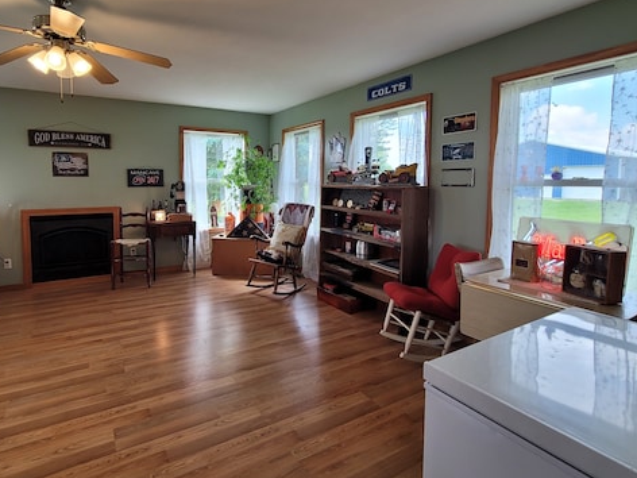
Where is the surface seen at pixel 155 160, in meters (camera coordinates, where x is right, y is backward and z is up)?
(-2.31, -4.87, 1.13)

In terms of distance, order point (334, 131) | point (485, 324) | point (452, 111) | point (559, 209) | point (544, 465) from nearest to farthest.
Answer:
1. point (544, 465)
2. point (485, 324)
3. point (559, 209)
4. point (452, 111)
5. point (334, 131)

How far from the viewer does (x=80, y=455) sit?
172 centimetres

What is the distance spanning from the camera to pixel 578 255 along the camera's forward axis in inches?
81.3

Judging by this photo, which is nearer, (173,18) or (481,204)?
(173,18)

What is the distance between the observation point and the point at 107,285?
4.41 m

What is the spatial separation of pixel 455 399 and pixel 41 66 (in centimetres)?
288

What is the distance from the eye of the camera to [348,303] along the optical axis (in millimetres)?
3753

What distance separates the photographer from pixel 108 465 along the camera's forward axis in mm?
1679

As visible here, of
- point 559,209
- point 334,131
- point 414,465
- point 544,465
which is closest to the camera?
point 544,465

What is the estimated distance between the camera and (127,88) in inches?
155

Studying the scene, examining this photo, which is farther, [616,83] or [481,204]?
[481,204]

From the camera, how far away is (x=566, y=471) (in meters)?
0.70

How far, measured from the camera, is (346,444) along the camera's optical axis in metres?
1.94

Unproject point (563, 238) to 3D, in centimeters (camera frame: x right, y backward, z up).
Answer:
(143, -234, 2)

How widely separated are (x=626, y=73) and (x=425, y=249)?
1766 mm

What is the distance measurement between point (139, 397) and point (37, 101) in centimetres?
398

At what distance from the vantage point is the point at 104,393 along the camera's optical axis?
7.17 feet

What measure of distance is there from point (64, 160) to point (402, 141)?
4.09m

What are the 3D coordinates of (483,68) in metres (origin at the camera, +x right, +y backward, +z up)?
(1.26, -2.86, 1.33)

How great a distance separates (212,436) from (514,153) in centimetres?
268

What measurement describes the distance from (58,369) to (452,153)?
341cm

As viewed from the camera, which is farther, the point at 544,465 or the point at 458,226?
the point at 458,226
